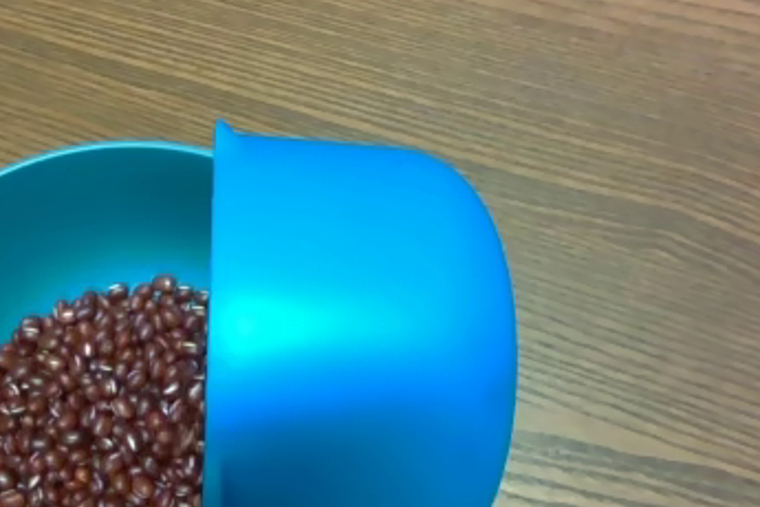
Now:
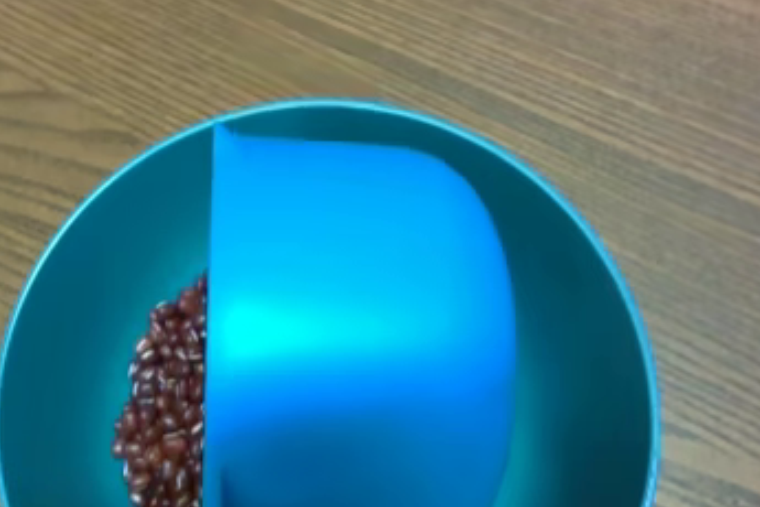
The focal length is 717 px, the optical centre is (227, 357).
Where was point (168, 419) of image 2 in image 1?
[2, 477]
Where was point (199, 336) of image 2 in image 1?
[20, 388]
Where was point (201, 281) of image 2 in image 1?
[17, 333]
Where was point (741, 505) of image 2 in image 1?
[562, 453]
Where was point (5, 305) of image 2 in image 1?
out of view
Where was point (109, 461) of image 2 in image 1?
out of view
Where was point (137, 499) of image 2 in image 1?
out of view
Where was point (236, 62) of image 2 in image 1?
[38, 110]
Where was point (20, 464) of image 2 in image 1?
out of view
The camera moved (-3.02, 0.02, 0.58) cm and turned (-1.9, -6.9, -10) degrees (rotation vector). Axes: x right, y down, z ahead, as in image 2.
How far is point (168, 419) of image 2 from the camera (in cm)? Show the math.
Match in image 1: (2, 477)
Lens distortion: small
With the camera's turn undone = (2, 477) rotated by (1.9, 6.9, 10) degrees = (80, 417)
Parallax in x = 80 - 168 = -88 px
Pixels from centre = 80 - 227 = -147 px
Depth = (focal length * move right - pixels from centre * move ahead) / parallax = (717 * (-3.02) - (-147) * 0.58) / (-88) = (-2165.34 - (-85.26)) / (-88) = -2080.08 / (-88) = 23.6 cm
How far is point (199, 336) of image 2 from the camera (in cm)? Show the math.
Match in image 1: (20, 388)
Lens distortion: small
With the camera's turn undone = (20, 388) rotated by (1.9, 6.9, 10) degrees = (110, 336)
Parallax in x = 110 - 199 = -89 px
Pixels from centre = 110 - 227 = -117 px
Depth = (focal length * move right - pixels from centre * move ahead) / parallax = (717 * (-3.02) - (-117) * 0.58) / (-89) = (-2165.34 - (-67.86)) / (-89) = -2097.48 / (-89) = 23.6 cm
